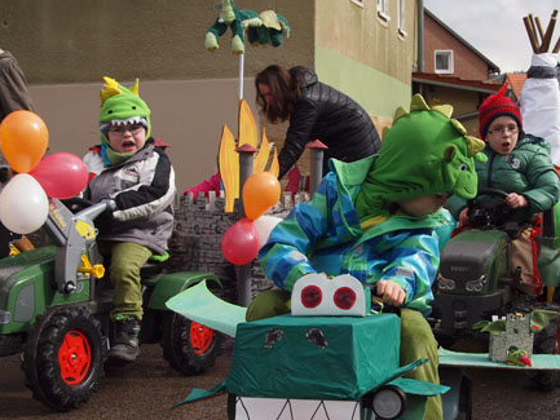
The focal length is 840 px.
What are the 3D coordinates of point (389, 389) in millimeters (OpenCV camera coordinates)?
(307, 503, 2346)

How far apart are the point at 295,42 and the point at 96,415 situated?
22.9 ft

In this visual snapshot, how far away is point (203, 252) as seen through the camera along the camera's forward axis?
6097mm

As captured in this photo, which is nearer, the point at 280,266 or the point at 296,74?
the point at 280,266

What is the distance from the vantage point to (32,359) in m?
4.02

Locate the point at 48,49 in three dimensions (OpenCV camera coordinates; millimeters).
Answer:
(-3120, -2162, 11216)

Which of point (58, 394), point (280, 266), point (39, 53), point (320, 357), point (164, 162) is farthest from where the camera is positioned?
point (39, 53)

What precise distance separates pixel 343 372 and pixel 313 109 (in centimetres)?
416

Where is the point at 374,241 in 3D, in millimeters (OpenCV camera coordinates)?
(339, 112, 3024)

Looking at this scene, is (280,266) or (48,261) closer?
(280,266)

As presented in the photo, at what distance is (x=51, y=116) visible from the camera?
1125 cm

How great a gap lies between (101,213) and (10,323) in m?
0.86

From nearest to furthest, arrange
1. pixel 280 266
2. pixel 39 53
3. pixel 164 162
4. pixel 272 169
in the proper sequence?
pixel 280 266 → pixel 164 162 → pixel 272 169 → pixel 39 53

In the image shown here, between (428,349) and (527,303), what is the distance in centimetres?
266

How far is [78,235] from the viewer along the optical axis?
442cm

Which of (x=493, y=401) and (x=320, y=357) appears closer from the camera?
(x=320, y=357)

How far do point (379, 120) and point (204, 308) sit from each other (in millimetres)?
11258

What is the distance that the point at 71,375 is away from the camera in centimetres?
432

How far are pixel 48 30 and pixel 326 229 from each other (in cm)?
906

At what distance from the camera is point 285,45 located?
10.4m

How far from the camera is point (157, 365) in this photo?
537 centimetres

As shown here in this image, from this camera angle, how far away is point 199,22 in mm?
10613

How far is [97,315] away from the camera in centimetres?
472
